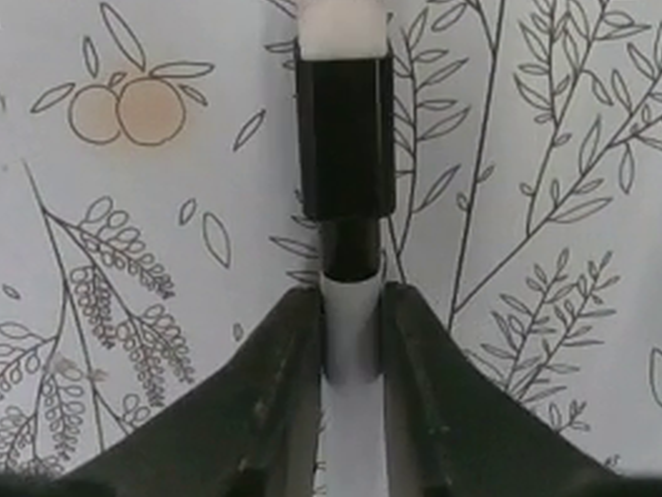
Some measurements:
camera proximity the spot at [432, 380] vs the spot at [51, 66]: spot at [432, 380]
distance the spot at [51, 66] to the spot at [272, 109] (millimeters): 31
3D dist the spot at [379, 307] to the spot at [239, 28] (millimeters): 46
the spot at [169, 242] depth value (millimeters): 148
